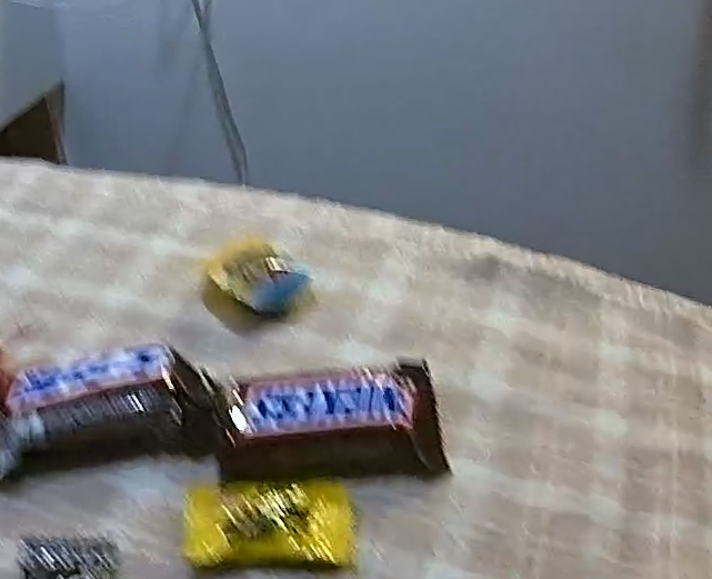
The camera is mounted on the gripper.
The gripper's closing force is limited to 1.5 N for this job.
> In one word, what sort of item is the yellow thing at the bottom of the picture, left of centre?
Candy
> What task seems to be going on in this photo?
Picking up or sorting wrapped sweets
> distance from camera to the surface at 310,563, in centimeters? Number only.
18.3
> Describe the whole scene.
Several small wrapped items, mostly sweets, lie on a pale surface with a faint checked pattern. Two have dark brown wrappers with blue and white labels, one is bright yellow, and another is yellow and blue. The picture is blurry, with a plain grey-blue background beyond the surface's edge.
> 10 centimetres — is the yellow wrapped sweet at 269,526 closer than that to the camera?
no
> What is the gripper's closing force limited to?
1.5 N
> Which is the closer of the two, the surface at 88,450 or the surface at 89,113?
surface at 88,450
